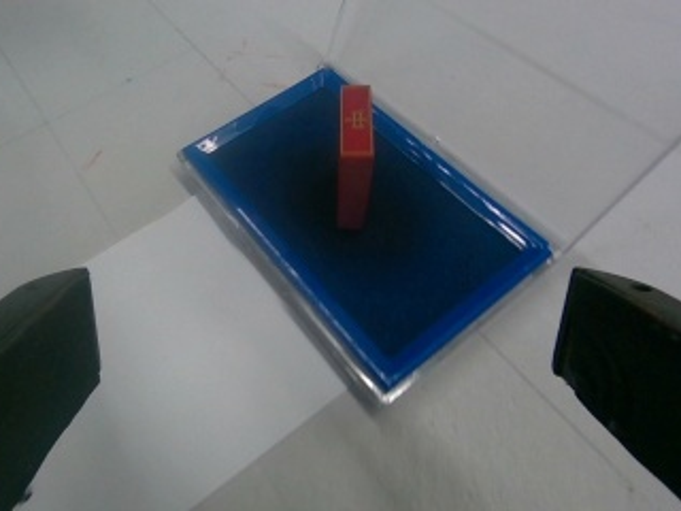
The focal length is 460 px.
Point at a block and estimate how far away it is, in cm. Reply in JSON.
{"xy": [356, 154], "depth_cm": 14.2}
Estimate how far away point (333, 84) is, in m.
0.22
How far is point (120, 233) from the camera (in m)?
0.21
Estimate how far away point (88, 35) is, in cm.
27.6
